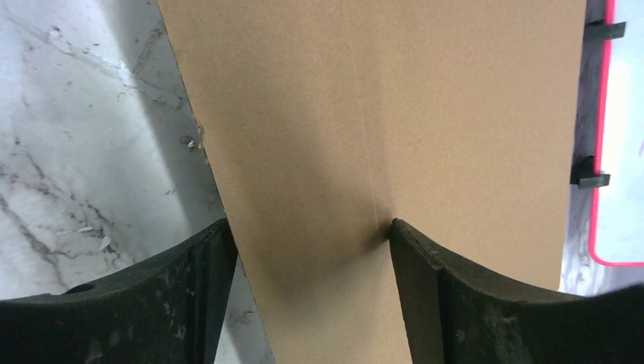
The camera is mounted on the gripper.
How far from the camera would you say the point at (547,70) is?
A) 17.8 centimetres
B) 11.7 centimetres
-> A
Give me the depth of the tilted cardboard panel at (380,113).
A) 13.5 centimetres
B) 4.4 centimetres
C) 7.7 centimetres
-> A
Which of these two is further from the camera: the point at (434,296), the point at (412,177)?
A) the point at (434,296)
B) the point at (412,177)
-> B
Can you estimate how far the point at (434,296) is from the point at (163,180)?
A) 8.4 centimetres
B) 28.9 centimetres
C) 19.1 centimetres
D) 12.7 centimetres
-> D
What depth would a depth sensor at the camera report for the point at (66,54)?
A) 12.5 centimetres
B) 4.0 centimetres
C) 7.1 centimetres
-> A
Work out how far the point at (26,198) is from the camera's viewpoint.
A) 1.3 centimetres
B) 12.8 centimetres
C) 2.8 centimetres
D) 6.0 centimetres
-> B
